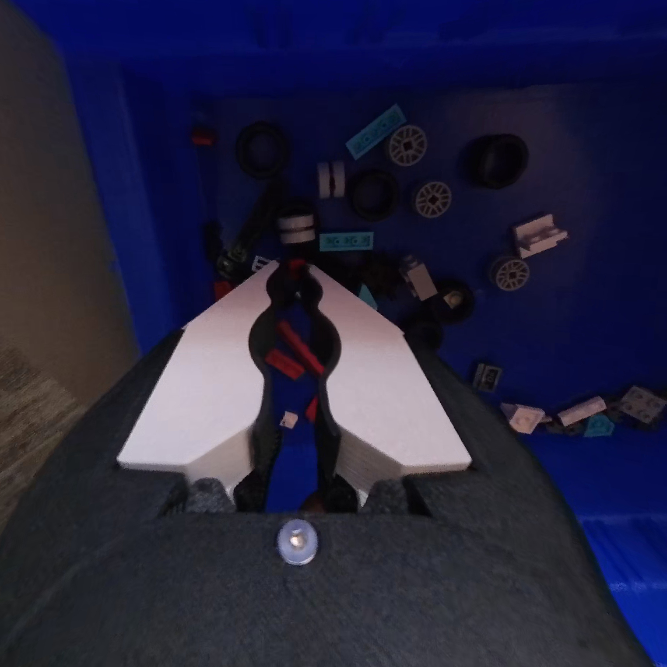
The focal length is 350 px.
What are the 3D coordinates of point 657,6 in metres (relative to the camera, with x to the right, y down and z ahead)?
(0.072, -0.074, 0.080)

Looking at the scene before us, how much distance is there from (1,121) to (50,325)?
0.308 ft

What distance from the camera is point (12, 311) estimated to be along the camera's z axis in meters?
0.161

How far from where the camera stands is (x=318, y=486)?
7.67 inches

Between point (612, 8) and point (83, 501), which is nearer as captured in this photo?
point (83, 501)

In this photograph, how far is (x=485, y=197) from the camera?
0.517 ft

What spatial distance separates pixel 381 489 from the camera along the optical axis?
6.5cm

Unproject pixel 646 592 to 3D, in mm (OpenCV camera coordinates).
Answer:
(125, 104, 169)

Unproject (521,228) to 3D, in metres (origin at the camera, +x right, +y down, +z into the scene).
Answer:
(0.083, -0.048, 0.163)

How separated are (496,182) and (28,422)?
5.221 ft

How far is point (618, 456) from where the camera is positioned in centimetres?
22.1

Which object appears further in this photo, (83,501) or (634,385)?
(634,385)

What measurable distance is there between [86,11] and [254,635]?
0.360 feet

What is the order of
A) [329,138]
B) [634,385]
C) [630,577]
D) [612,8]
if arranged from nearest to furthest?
[612,8]
[329,138]
[630,577]
[634,385]

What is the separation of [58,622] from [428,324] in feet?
0.524

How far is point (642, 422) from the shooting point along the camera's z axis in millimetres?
231

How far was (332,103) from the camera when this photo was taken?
0.132 metres

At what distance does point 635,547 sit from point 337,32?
236 millimetres

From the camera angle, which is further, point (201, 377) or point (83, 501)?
point (201, 377)

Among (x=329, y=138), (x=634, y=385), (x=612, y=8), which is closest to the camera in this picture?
(x=612, y=8)

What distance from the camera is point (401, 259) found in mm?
165

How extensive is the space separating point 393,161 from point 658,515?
0.688 ft

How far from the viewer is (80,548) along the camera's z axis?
0.172 feet
